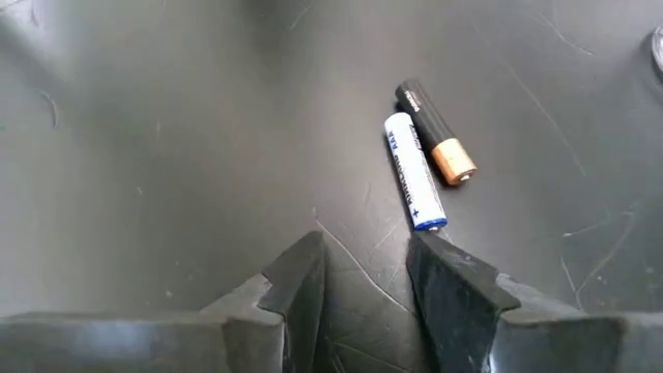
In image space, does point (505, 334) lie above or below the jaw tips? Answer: below
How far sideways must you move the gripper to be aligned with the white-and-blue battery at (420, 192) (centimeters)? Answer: 1.5 right
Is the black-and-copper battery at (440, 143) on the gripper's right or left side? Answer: right
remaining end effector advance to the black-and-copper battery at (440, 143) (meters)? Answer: 0.010
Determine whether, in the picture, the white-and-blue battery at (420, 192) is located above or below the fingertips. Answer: above
